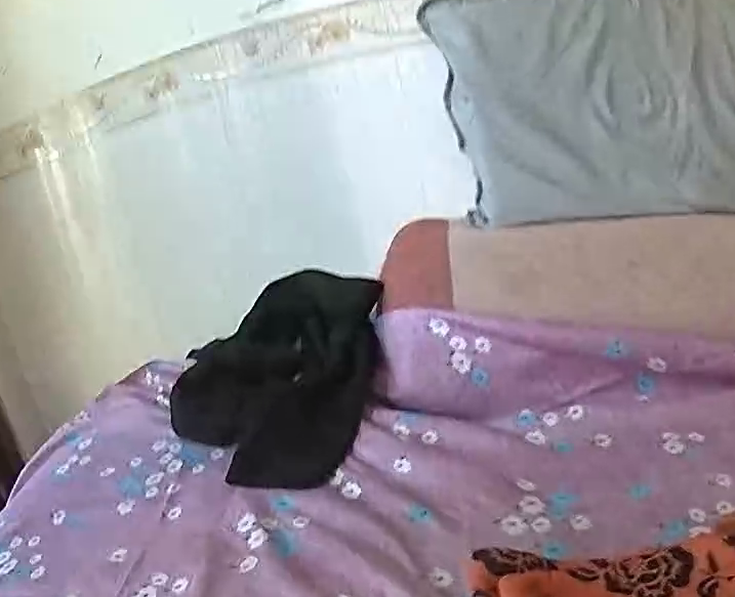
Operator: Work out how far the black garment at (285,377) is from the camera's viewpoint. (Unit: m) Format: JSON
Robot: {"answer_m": 0.762}
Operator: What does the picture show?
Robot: A crumpled black cloth lies on a purple floral sheet beside a pale wall, with a grey pillow at the upper right and a patterned orange fabric at the lower right.
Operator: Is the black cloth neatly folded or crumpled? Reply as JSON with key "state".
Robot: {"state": "crumpled"}
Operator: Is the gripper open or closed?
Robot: No gripper is visible in the photo, so its state can't be told.
